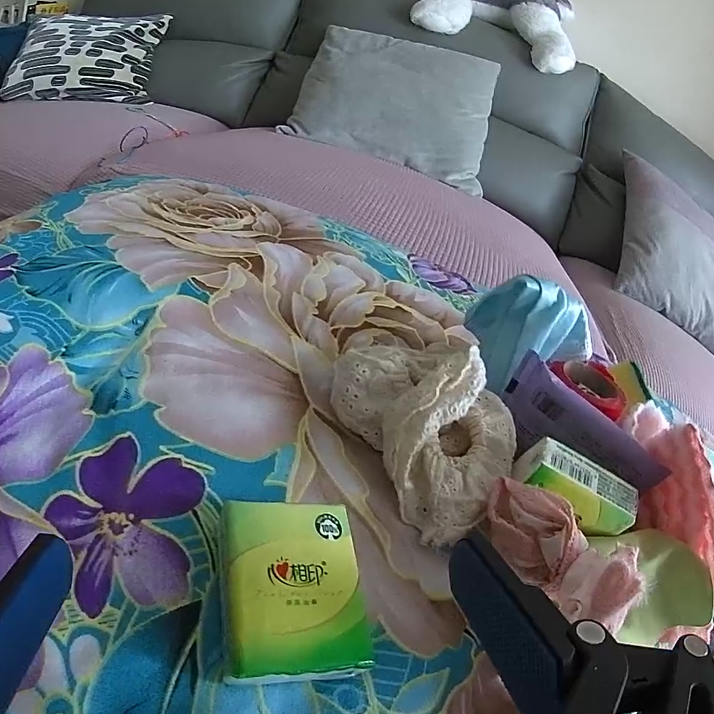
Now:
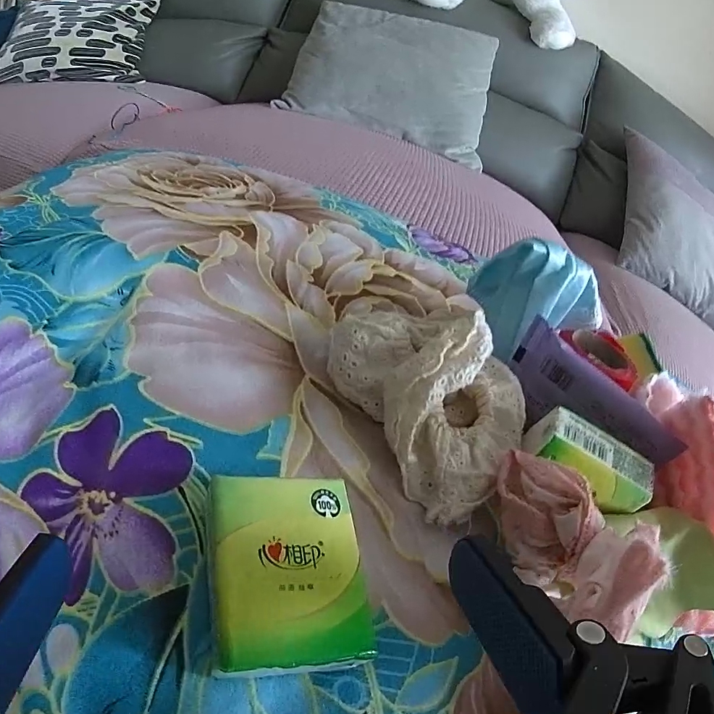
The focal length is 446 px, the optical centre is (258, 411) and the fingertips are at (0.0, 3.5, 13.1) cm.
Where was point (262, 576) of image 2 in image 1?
[270, 593]
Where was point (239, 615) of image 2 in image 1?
[249, 628]
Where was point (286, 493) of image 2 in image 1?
[292, 517]
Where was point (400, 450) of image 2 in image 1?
[398, 477]
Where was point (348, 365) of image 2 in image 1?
[350, 397]
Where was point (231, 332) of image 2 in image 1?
[240, 363]
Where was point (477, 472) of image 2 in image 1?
[469, 498]
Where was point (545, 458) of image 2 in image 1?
[533, 485]
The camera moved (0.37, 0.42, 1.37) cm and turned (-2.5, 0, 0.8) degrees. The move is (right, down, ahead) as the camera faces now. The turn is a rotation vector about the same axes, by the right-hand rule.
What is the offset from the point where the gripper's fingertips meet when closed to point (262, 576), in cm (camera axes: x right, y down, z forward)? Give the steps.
Same point in image 1: (270, 593)
Lens distortion: too large to triangulate
Depth: about 12.1 cm
Right of the camera: about 0.1 cm
Down from the camera: about 4.7 cm
From the fingertips = (right, down, depth) - fingertips = (0.1, 4.7, 12.1) - (0.0, 3.5, 13.1) = (0.1, 1.2, -1.0) cm
Between the fingers? yes
